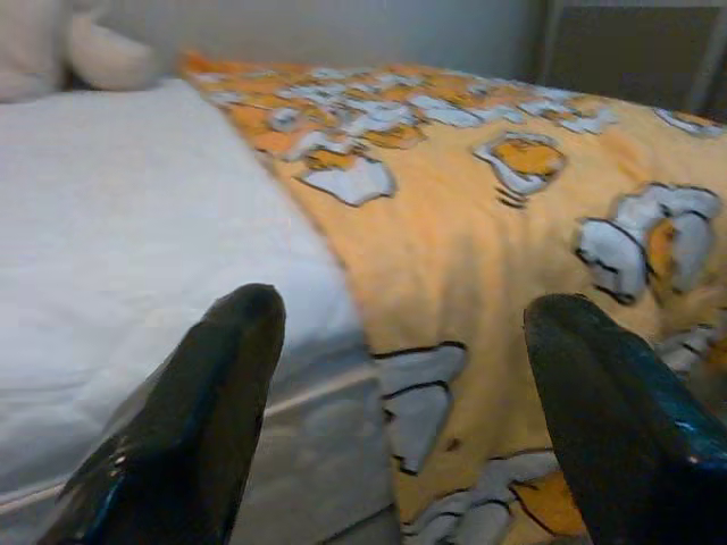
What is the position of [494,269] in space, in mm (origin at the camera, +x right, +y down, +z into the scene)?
(125, -1, 457)

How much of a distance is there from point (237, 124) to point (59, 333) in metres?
0.519

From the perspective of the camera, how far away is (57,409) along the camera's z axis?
0.317 meters

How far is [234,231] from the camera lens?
1.485ft

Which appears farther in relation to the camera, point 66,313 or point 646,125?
point 646,125

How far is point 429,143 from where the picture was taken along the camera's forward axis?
664mm

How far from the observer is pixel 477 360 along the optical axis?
17.90 inches

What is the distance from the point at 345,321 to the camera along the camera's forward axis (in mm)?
400

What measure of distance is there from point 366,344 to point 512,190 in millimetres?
264

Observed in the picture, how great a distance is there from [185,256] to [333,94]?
66.6 centimetres

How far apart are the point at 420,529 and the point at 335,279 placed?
30.2 centimetres

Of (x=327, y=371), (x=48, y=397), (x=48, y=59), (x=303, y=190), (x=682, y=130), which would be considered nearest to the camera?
(x=48, y=397)

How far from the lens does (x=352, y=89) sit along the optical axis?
3.414 feet

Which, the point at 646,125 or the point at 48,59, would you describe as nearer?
the point at 646,125

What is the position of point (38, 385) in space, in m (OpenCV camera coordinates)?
(-0.229, 0.080, 0.317)

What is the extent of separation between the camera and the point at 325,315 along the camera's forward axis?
0.396 meters

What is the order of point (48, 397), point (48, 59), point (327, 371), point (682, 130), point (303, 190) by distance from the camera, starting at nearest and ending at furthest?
1. point (48, 397)
2. point (327, 371)
3. point (303, 190)
4. point (682, 130)
5. point (48, 59)

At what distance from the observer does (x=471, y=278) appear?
1.460 ft

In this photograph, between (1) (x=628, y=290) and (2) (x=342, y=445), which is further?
(1) (x=628, y=290)

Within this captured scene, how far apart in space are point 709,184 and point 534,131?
255 millimetres

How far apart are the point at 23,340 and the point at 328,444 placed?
0.836 feet

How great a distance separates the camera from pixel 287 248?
0.432 meters

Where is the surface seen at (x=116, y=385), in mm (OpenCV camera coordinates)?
(-182, 84, 332)
